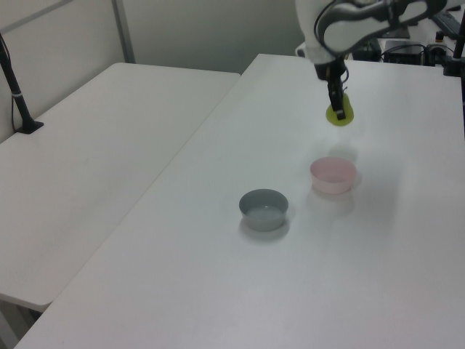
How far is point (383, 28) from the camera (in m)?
0.91
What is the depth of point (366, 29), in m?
0.92
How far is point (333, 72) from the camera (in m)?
1.12
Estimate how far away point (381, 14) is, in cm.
89.1
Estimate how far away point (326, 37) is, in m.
0.95
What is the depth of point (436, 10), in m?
0.86
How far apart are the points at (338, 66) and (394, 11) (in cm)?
24.7
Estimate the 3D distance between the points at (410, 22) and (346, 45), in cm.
13.1
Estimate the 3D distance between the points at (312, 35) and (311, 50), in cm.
4.2
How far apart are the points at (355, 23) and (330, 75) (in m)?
0.22
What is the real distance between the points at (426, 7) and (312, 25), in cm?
26.3
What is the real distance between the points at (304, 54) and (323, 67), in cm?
6.9
